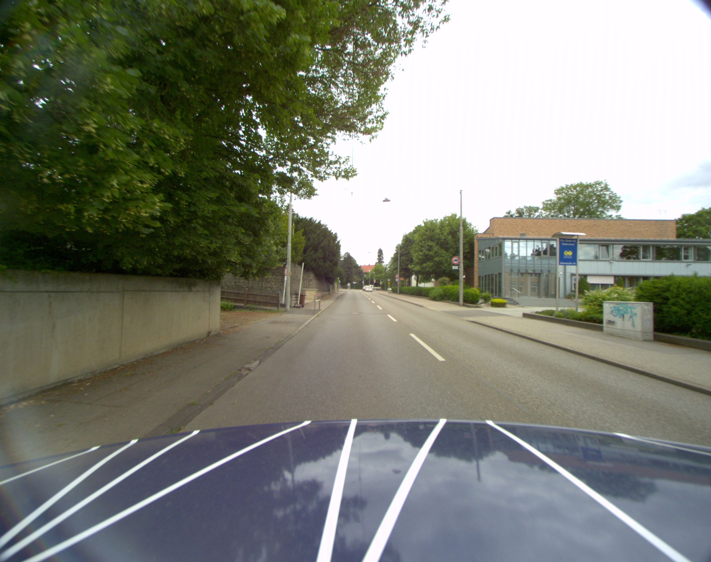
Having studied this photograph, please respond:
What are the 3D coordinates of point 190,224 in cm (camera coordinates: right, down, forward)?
(-249, -84, 399)

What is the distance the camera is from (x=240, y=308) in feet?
49.6

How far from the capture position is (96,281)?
457 cm

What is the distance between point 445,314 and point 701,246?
31.7 meters

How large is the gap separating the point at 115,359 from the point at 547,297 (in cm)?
3012

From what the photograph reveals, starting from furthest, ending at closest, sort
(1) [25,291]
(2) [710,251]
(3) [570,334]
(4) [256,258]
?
(2) [710,251]
(3) [570,334]
(4) [256,258]
(1) [25,291]

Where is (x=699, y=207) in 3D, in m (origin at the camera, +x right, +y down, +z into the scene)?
(50.13, -10.69, 38.76)

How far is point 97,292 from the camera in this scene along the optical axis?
402cm

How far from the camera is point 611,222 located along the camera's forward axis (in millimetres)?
30180

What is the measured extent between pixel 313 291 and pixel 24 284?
24.1m

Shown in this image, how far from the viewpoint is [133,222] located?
223 centimetres

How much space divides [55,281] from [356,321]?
984cm

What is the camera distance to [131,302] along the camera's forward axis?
4621mm

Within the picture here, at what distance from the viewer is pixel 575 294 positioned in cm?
2339

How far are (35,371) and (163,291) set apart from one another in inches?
93.3

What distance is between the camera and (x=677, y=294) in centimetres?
699

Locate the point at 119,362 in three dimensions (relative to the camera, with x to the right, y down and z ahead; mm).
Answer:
(-3989, 1378, 4394)

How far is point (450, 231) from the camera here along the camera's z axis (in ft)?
115

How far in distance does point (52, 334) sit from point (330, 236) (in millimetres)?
29743

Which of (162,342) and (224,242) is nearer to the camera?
(224,242)

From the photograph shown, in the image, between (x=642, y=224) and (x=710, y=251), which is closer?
(x=710, y=251)

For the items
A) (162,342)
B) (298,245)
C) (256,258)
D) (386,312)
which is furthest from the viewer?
(298,245)

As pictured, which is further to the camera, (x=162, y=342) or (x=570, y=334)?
(x=570, y=334)
